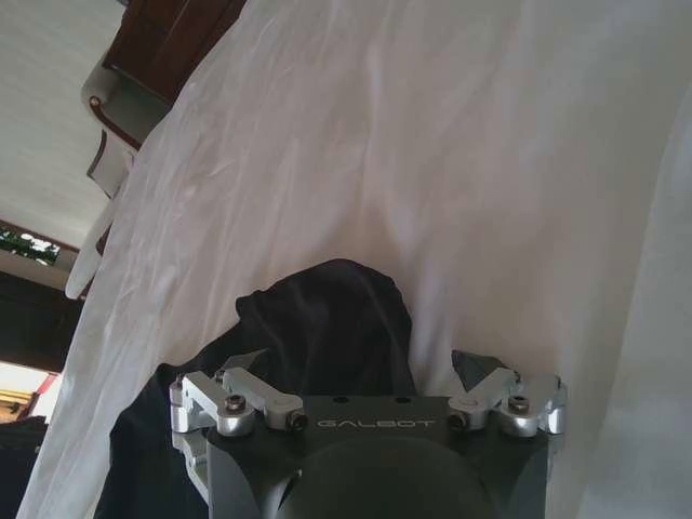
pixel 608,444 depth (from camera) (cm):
13.8
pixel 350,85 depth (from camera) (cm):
40.4
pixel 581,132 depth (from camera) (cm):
20.1
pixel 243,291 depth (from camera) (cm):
40.6
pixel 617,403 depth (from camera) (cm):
14.2
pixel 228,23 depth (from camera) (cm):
243.7
